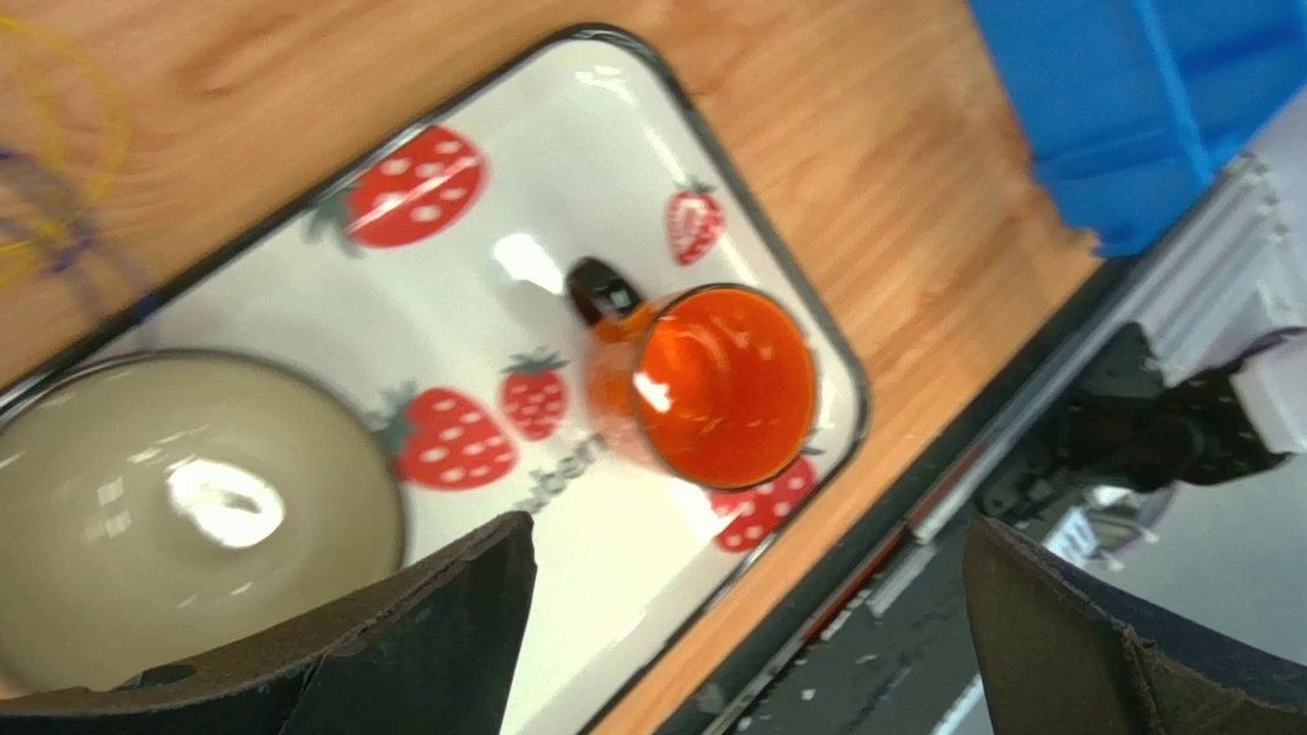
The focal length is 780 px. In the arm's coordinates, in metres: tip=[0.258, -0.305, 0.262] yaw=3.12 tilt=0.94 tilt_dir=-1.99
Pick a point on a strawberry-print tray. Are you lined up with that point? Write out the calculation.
Strawberry-print tray: at (388, 288)
Spot straight below the gripper: (507, 458)
Error right in the image ≈ -0.052 m
Error up in the image ≈ 0.076 m
Image right, in the arm's axes = (cos(yaw), sin(yaw)) = (cos(3.12), sin(3.12)) = (-1.000, 0.022)
Image up, in the arm's axes = (-sin(yaw), cos(yaw)) = (-0.022, -1.000)
Move = error right × image right + error up × image up = -0.052 × (-1.000, 0.022) + 0.076 × (-0.022, -1.000) = (0.050, -0.077) m
New position = tip + move = (0.258, -0.305) + (0.050, -0.077) = (0.308, -0.382) m
Length of the move = √(0.050² + (-0.077)²) = 0.092 m
Lined up (within 0.02 m)? 0.092 ≥ 0.02, so no
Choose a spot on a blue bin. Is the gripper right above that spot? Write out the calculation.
Blue bin: at (1148, 81)
Spot straight below the gripper: (507, 458)
Error right in the image ≈ 0.323 m
Error up in the image ≈ 0.206 m
Image right, in the arm's axes = (cos(yaw), sin(yaw)) = (cos(3.12), sin(3.12)) = (-1.000, 0.022)
Image up, in the arm's axes = (-sin(yaw), cos(yaw)) = (-0.022, -1.000)
Move = error right × image right + error up × image up = 0.323 × (-1.000, 0.022) + 0.206 × (-0.022, -1.000) = (-0.328, -0.199) m
New position = tip + move = (0.258, -0.305) + (-0.328, -0.199) = (-0.070, -0.504) m
Length of the move = √((-0.328)² + (-0.199)²) = 0.384 m
Lined up (within 0.02 m)? 0.384 ≥ 0.02, so no
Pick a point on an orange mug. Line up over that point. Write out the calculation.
Orange mug: at (701, 368)
Spot straight below the gripper: (507, 458)
Error right in the image ≈ 0.093 m
Error up in the image ≈ 0.045 m
Image right, in the arm's axes = (cos(yaw), sin(yaw)) = (cos(3.12), sin(3.12)) = (-1.000, 0.022)
Image up, in the arm's axes = (-sin(yaw), cos(yaw)) = (-0.022, -1.000)
Move = error right × image right + error up × image up = 0.093 × (-1.000, 0.022) + 0.045 × (-0.022, -1.000) = (-0.094, -0.043) m
New position = tip + move = (0.258, -0.305) + (-0.094, -0.043) = (0.164, -0.348) m
Length of the move = √((-0.094)² + (-0.043)²) = 0.103 m
Already lined up (within 0.02 m)? 0.103 ≥ 0.02, so no
